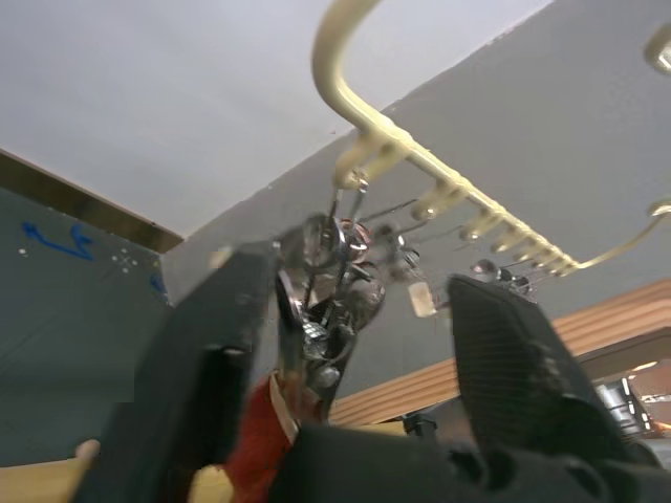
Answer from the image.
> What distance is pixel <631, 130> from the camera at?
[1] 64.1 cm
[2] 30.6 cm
[1] 64.1 cm
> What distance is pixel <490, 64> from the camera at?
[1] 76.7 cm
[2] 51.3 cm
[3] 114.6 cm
[1] 76.7 cm
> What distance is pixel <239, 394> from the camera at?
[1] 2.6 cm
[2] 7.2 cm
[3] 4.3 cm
[2] 7.2 cm
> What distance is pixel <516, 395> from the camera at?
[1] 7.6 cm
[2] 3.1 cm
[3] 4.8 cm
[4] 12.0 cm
[1] 7.6 cm
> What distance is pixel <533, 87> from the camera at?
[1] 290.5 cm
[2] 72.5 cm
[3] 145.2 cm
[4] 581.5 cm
[2] 72.5 cm
